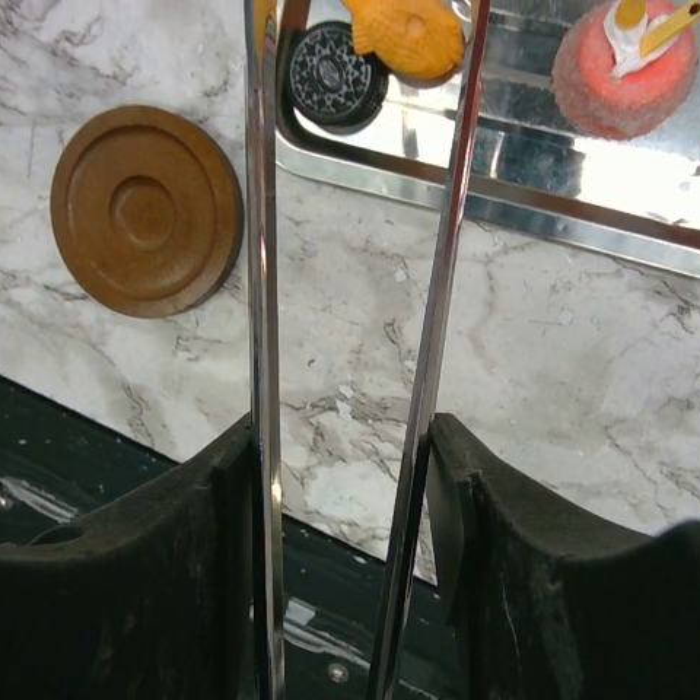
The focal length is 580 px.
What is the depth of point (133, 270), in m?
0.309
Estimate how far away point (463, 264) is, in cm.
28.1
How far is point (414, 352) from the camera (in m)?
0.295
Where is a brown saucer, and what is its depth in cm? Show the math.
Position in the image: (145, 197)
Edge pixels: (147, 107), (147, 317)
Apparent span = 317 − 107 = 210 px
Actual span ≈ 10.8 cm
Depth = focal length × actual span / apparent span = 580 × 10.8 / 210 = 29.8 cm
